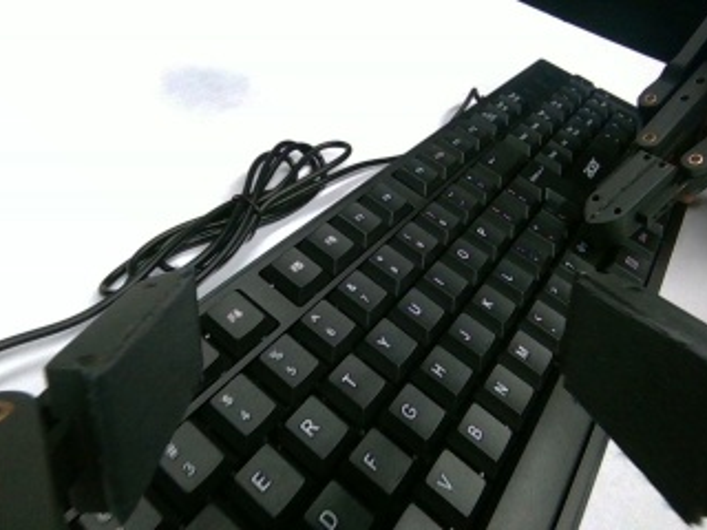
Q: Which is farther out, the spot at <383, 93> or the spot at <294, 334>?
A: the spot at <383, 93>
Q: please estimate depth for the spot at <62, 217>
Round it.
A: 19 centimeters
Q: whether the spot at <425, 327> is farther from the viewer than the spot at <283, 191>
(yes/no)
A: no
Q: Not the pixel distance, the real one: how far is the spot at <248, 493> from the spot at <294, 334>? Round it.
A: 5 centimeters
